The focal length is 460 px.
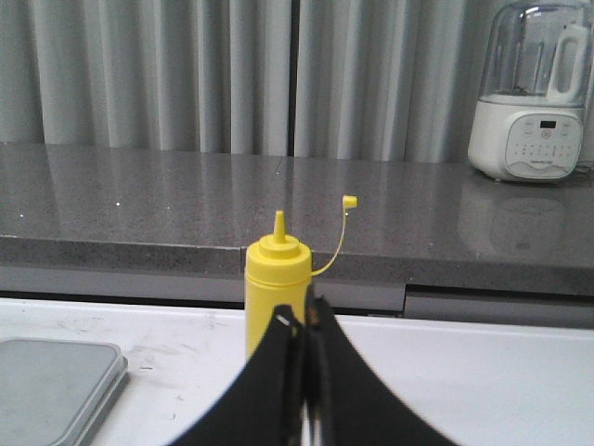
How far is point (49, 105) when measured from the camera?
1.191 m

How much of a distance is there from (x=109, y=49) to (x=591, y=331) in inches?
45.15

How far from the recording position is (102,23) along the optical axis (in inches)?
44.00

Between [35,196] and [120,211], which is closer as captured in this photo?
[120,211]

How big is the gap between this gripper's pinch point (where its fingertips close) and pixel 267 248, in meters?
0.293

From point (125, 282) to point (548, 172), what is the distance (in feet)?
2.714

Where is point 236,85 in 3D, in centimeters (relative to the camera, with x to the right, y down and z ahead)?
(-14.7, -32.1, 115.6)

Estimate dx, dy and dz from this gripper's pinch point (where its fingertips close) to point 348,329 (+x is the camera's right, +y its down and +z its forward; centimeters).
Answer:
(6.9, 12.3, 48.9)

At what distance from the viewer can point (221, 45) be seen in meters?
1.157

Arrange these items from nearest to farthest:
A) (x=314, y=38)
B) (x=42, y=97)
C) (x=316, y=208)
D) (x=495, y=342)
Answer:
1. (x=495, y=342)
2. (x=316, y=208)
3. (x=314, y=38)
4. (x=42, y=97)

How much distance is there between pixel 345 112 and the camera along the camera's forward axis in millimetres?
1154

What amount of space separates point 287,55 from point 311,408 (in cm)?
111.6

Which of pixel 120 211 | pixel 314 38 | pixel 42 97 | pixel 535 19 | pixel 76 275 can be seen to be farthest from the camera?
pixel 42 97

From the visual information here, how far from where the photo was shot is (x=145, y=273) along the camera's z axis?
0.637 meters

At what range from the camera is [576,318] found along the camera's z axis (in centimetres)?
62.3

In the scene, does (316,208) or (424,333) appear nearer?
(424,333)

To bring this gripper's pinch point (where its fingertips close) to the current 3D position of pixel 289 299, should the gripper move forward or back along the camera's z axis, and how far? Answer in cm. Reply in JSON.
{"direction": "forward", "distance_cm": 28.8}

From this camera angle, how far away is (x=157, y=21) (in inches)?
43.75

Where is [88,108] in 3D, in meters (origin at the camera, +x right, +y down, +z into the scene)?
(-0.550, -0.278, 1.232)

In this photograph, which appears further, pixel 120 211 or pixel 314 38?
pixel 314 38

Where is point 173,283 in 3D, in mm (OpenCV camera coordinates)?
(-170, 100, 642)

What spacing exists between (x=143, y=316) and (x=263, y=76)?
0.745 metres

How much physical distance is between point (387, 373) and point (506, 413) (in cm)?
12.4

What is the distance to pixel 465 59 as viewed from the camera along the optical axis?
1.123m

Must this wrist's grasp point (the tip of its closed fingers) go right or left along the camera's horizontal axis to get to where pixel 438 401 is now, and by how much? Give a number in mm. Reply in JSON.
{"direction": "right", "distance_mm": 148}

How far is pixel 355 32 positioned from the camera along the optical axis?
3.591 feet

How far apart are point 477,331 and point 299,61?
2.561ft
